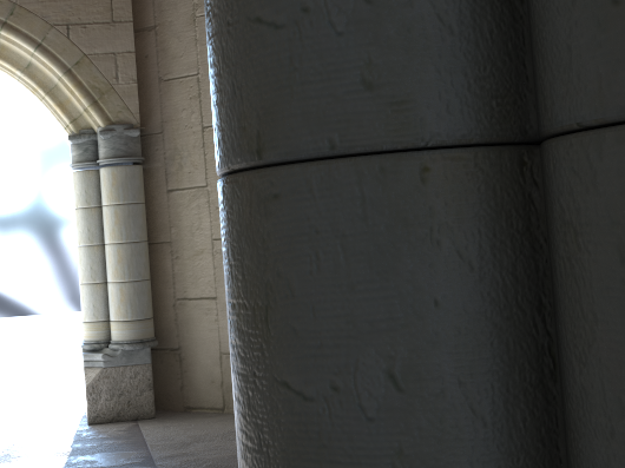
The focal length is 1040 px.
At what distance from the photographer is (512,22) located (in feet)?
2.12

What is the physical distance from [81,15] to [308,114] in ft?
19.0

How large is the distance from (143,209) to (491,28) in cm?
571

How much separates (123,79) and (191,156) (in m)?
0.62

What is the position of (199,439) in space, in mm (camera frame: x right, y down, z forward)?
(-589, 1069, 5451)

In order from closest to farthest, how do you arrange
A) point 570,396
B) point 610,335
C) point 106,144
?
1. point 610,335
2. point 570,396
3. point 106,144

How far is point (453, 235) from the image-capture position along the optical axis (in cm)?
63

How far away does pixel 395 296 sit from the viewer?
628 mm

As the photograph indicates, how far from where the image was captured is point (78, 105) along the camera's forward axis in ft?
20.4

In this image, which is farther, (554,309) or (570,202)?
(554,309)

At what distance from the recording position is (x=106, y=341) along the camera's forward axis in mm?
6262

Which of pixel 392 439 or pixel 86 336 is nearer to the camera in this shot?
pixel 392 439

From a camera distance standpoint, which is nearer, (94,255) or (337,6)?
(337,6)

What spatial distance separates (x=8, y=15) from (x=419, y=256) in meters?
5.87

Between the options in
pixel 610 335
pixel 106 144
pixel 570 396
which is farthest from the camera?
pixel 106 144

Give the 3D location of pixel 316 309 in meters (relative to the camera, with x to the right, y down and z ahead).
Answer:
(0.00, 0.05, 0.64)

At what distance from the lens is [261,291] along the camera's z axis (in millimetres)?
674

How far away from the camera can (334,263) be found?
64 centimetres

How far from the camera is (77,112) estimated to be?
20.6ft

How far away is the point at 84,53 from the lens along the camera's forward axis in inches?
242

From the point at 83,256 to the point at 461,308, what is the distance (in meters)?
5.85

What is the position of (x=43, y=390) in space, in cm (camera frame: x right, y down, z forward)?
(-203, 118, 775)

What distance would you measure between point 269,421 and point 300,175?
16cm
